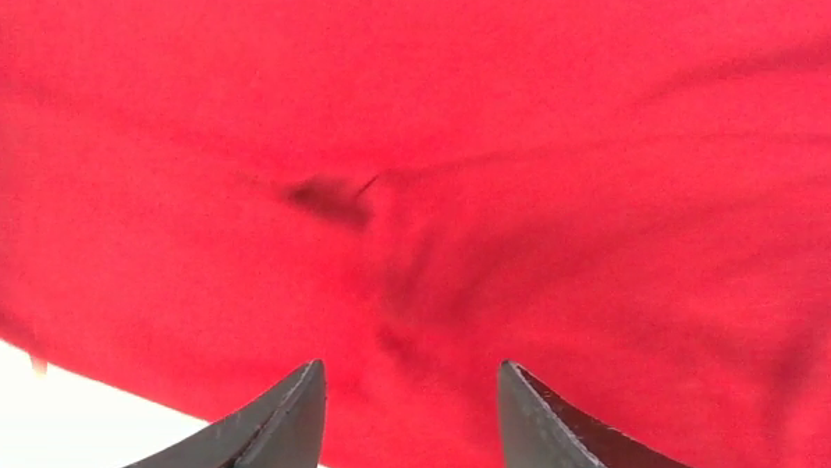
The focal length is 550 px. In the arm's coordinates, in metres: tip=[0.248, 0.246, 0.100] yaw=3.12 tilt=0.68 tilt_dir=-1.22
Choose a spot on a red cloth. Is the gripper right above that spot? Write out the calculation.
Red cloth: at (414, 177)
Spot straight below the gripper: (470, 304)
Gap right in the image ~ -0.023 m
Gap up in the image ~ 0.053 m
Image right, in the arm's axes = (cos(yaw), sin(yaw)) = (cos(3.12), sin(3.12)) = (-1.000, 0.022)
Image up, in the arm's axes = (-sin(yaw), cos(yaw)) = (-0.022, -1.000)
Move = gap right * image right + gap up * image up = -0.023 * (-1.000, 0.022) + 0.053 * (-0.022, -1.000) = (0.022, -0.054) m
New position = tip + move = (0.248, 0.246) + (0.022, -0.054) = (0.270, 0.192) m
Distance to move = sqrt(0.022**2 + (-0.054)**2) = 0.058 m
Lined up (within 0.02 m)? 0.058 >= 0.02, so no
